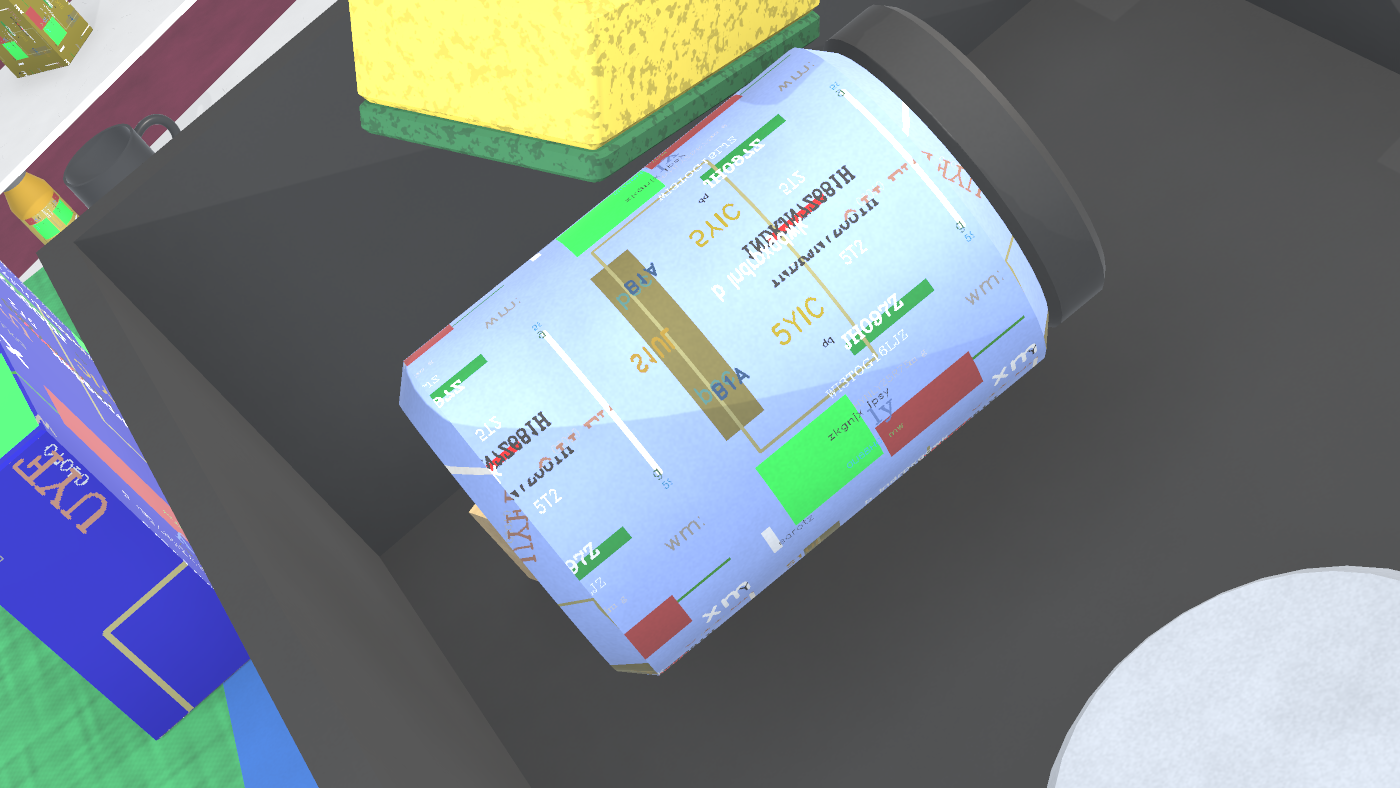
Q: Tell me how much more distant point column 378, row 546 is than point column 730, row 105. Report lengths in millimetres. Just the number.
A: 126
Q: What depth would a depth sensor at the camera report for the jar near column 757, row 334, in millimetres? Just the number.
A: 449
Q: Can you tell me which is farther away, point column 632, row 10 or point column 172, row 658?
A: point column 172, row 658
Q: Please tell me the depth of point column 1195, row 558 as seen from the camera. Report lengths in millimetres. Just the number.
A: 467
